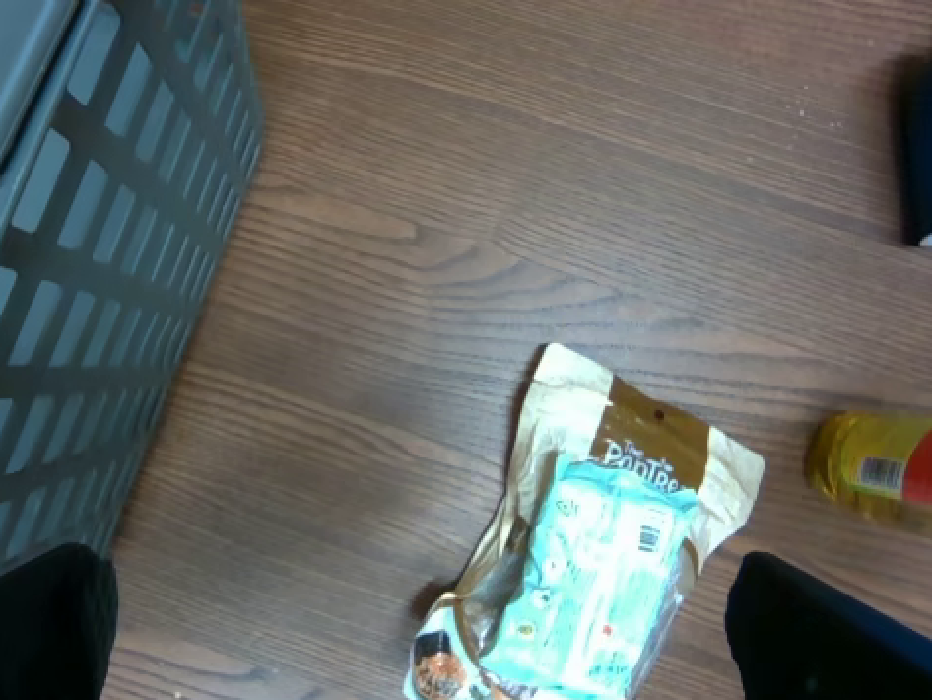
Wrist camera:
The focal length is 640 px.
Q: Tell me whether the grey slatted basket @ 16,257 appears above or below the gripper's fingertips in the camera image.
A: above
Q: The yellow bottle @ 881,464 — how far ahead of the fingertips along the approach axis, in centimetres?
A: 21.0 centimetres
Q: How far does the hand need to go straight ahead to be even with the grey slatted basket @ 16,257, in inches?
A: 3.6 inches
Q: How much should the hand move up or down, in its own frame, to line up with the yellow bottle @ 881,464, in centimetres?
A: 13.0 centimetres down
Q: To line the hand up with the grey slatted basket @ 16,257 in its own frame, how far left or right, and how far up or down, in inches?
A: 4.1 inches left / 0.8 inches up
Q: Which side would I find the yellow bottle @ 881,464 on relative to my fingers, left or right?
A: right
